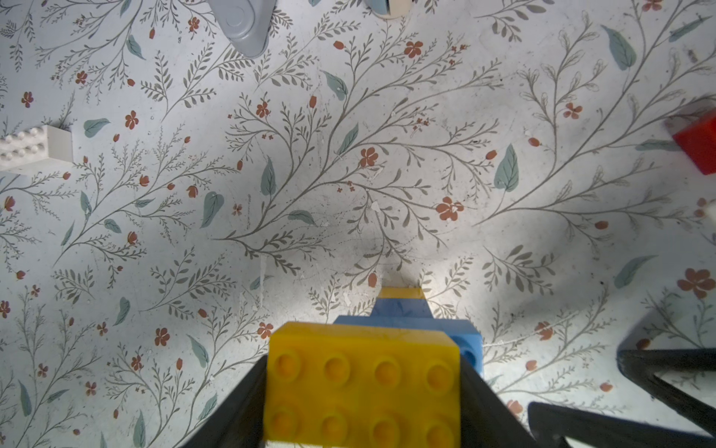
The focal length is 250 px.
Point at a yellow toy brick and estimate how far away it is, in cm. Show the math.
Location: (364, 386)
Edges: (267, 381), (459, 392)
Apparent span = sqrt((459 - 267)^2 + (392 - 381)^2) = 192 px
Physical span ≈ 5.9 cm
Distance = focal length * physical span / apparent span = 250 * 5.9 / 192 = 7.7 cm
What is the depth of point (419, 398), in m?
0.076
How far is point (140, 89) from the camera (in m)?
0.252
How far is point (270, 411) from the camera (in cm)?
7.8
